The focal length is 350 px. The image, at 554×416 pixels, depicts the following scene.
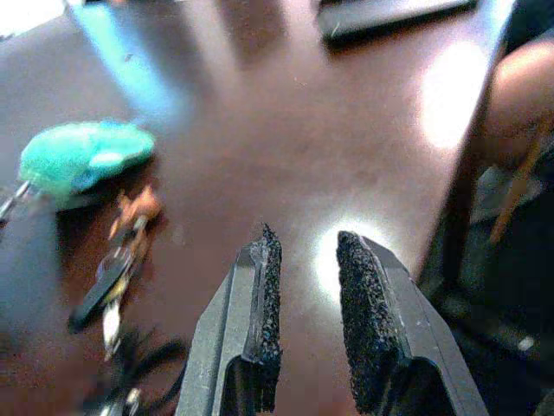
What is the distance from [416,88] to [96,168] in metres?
0.236

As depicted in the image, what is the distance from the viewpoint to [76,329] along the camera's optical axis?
0.585 ft

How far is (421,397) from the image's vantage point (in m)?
0.066

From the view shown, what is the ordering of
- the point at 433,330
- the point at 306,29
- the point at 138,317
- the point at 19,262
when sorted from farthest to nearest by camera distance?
1. the point at 306,29
2. the point at 19,262
3. the point at 138,317
4. the point at 433,330

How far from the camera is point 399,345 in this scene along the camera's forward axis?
0.067m

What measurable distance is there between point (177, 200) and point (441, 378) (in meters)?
0.196

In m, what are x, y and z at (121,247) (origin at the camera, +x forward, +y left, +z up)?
(0.212, 0.093, -0.027)

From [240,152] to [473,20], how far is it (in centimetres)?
24.1

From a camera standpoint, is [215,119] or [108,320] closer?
[108,320]

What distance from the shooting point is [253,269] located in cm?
8.6

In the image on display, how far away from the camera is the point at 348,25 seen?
340 millimetres

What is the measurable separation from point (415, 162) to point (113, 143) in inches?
8.37

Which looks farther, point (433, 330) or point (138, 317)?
point (138, 317)

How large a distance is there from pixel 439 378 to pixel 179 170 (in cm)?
22.4

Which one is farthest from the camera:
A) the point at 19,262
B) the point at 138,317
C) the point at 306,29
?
the point at 306,29

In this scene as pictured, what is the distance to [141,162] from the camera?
10.99 inches

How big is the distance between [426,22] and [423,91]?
131 mm

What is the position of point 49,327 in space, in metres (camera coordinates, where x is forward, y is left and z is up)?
(0.185, 0.120, -0.066)

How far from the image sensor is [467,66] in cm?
25.4

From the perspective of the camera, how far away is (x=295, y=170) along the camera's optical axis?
0.220m

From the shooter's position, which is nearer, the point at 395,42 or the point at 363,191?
the point at 363,191

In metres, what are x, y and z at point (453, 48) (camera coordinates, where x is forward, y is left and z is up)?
(0.278, -0.144, 0.124)

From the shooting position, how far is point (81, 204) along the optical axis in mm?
258
